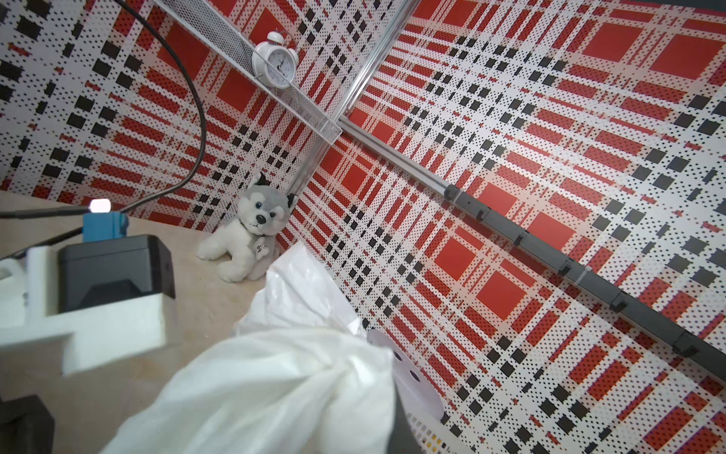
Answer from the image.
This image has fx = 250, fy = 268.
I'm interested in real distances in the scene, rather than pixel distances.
Please estimate how far point [273, 18] lies from point [433, 188].

Close to 51.6 cm.

Depth of point [433, 188] from the viewer?

Approximately 61.0 cm.

Which of these two is further from the camera: point [273, 18], point [112, 20]?

Point [273, 18] is more distant.

What's the distance from my viewpoint to point [404, 396]?

The depth is 46.6 cm.

